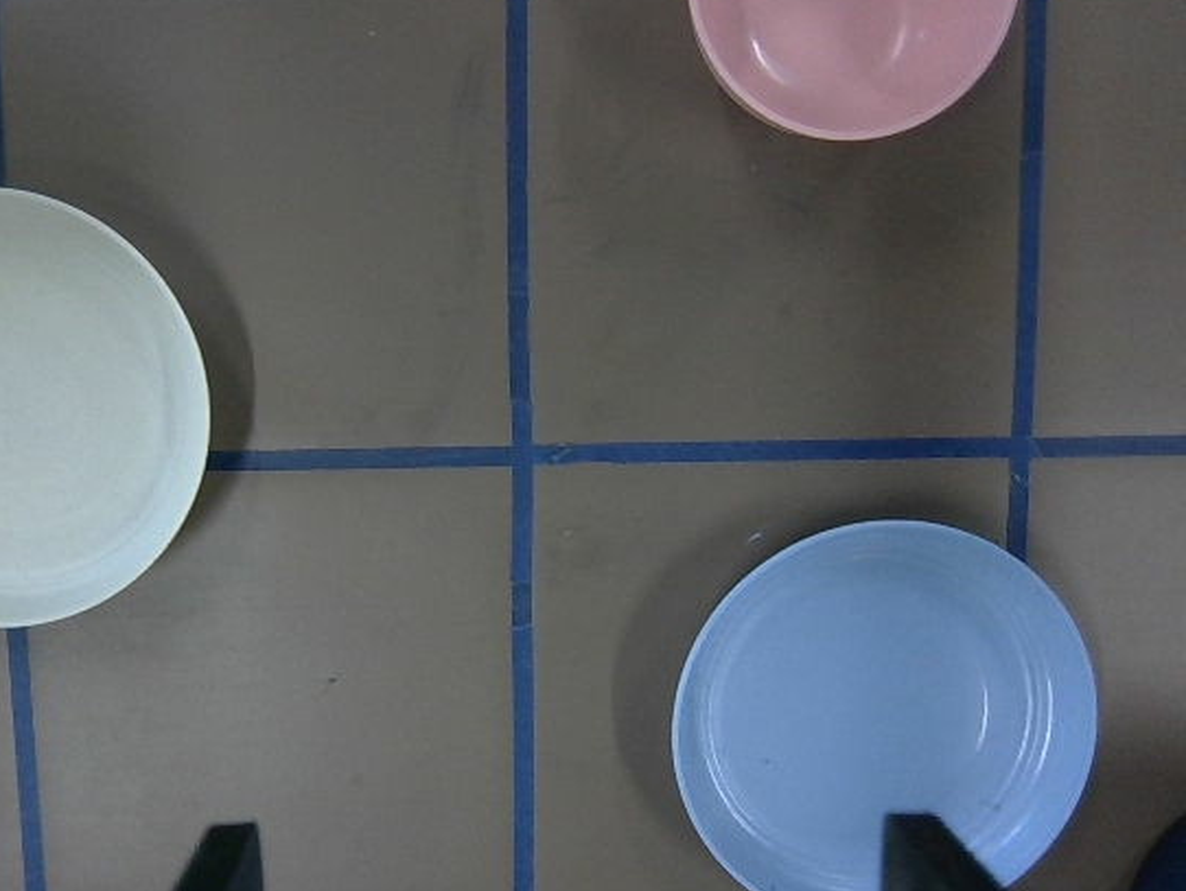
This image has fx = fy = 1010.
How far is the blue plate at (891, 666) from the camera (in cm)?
47.3
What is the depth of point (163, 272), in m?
0.48
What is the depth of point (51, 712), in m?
0.50
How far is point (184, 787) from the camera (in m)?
0.50
